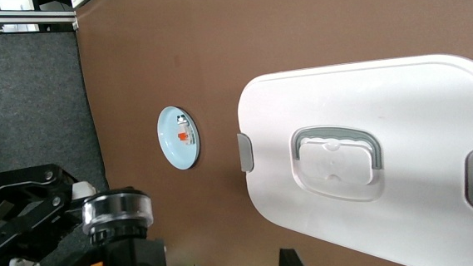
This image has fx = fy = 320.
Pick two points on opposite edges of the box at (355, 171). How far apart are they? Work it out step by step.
Physical size: about 24.0 cm
Edge pixels: (355, 63), (355, 249)
Size in the image = 249 - 63 = 186 px
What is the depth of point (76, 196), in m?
0.232
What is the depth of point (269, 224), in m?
0.748
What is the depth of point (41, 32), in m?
1.296
